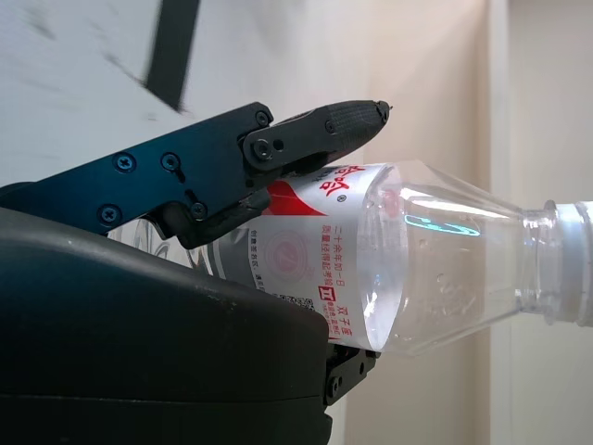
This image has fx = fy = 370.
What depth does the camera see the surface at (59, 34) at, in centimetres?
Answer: Roughly 13.5 cm.
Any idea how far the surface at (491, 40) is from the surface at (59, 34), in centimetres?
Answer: ~73.6 cm
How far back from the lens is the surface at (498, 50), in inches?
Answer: The surface at (498, 50) sits about 26.0 in away.
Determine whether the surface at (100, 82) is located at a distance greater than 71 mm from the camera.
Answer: yep
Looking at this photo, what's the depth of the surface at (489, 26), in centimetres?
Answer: Maybe 67.3 cm.
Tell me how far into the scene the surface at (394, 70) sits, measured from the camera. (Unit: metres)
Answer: Roughly 0.747 m from the viewpoint.
